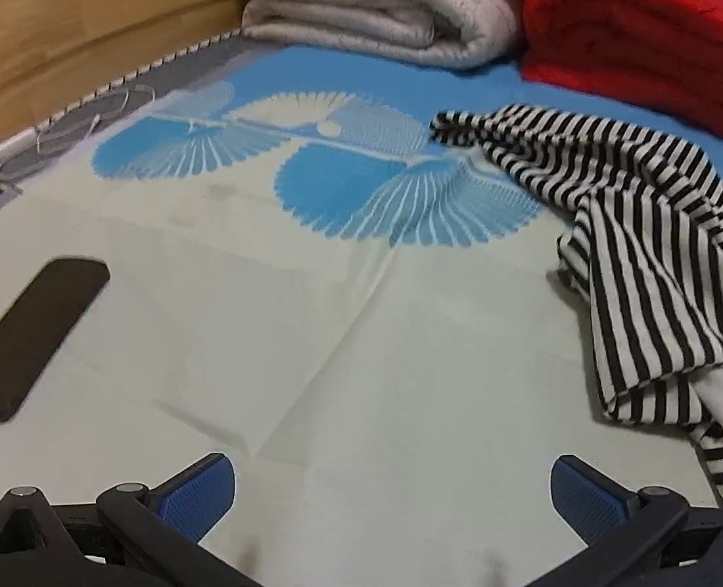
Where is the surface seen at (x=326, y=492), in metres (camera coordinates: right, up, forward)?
(-0.019, -0.103, 0.240)

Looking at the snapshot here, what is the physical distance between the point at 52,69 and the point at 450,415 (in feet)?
2.658

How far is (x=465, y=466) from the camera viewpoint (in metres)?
0.250

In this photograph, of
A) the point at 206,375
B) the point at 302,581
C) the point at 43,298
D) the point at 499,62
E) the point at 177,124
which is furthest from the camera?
the point at 499,62

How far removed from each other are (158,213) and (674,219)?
450 mm

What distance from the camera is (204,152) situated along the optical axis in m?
0.532

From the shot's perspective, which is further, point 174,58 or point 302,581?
point 174,58

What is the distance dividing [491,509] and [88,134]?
690 millimetres

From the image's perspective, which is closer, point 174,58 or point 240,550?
point 240,550

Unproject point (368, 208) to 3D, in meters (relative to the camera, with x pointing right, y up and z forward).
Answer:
(0.006, 0.076, 0.433)

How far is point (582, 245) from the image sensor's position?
32.9 cm

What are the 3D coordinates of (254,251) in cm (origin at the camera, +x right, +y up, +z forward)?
(-8.7, 3.5, 39.2)

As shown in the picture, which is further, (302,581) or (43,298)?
(43,298)

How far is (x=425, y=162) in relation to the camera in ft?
1.585

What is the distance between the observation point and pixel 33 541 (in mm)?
74

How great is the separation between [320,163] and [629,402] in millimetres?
374

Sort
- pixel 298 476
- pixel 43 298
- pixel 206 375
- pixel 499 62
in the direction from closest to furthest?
1. pixel 298 476
2. pixel 206 375
3. pixel 43 298
4. pixel 499 62

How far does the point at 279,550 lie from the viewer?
8.51 inches

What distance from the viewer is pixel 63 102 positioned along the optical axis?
682 millimetres

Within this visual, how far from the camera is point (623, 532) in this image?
70 millimetres

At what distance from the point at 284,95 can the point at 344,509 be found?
59.4 centimetres

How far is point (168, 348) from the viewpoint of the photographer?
317 millimetres

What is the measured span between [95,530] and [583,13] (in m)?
0.845
